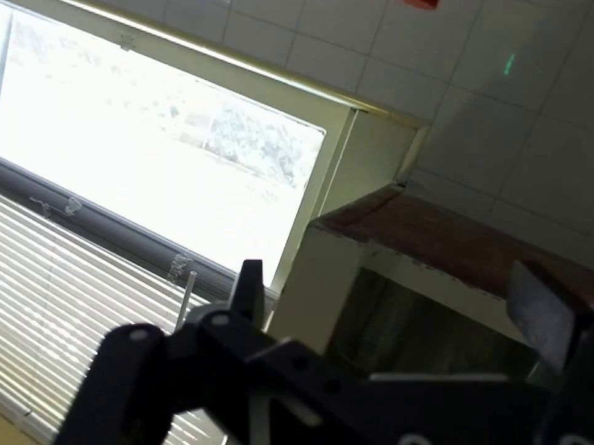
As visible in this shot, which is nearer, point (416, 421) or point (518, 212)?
point (416, 421)

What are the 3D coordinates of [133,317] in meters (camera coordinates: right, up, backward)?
(-0.302, -0.176, -0.841)

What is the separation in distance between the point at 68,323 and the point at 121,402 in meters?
0.93

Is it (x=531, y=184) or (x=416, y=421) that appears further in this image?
(x=531, y=184)

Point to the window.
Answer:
(146, 142)

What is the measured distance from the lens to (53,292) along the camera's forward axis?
0.89 metres

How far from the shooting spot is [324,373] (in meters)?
0.09

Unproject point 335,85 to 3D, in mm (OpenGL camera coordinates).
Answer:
(50, 181, -599)

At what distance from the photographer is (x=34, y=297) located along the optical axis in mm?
912

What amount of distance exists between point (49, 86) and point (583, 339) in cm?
91.4

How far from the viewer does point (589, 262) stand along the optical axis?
1.827 feet

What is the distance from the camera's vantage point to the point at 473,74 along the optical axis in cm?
55.1

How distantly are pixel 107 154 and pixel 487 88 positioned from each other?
61.9cm

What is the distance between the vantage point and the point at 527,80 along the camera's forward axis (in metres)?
0.53

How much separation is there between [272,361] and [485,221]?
55.3cm

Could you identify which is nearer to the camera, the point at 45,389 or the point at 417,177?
the point at 417,177

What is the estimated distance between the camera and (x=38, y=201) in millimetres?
842

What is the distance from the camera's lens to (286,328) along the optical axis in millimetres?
335
